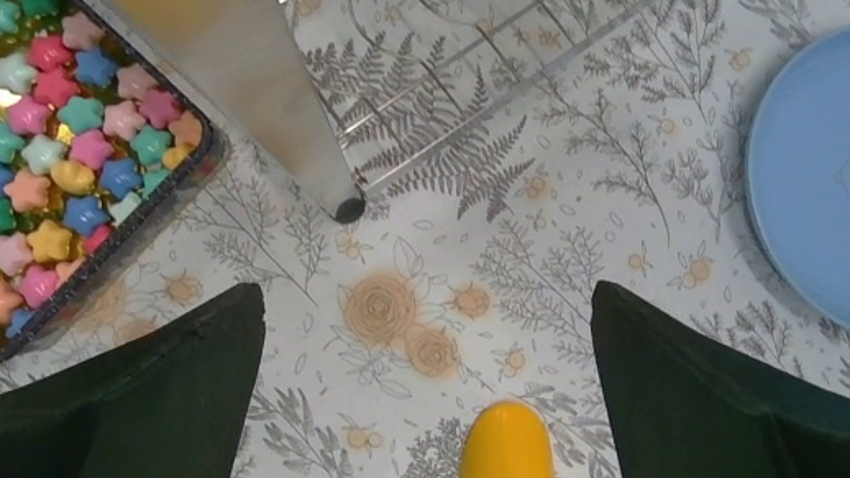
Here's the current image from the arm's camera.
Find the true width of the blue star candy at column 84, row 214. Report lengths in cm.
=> approximately 2.3 cm
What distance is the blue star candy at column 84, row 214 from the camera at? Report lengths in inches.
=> approximately 14.3 in
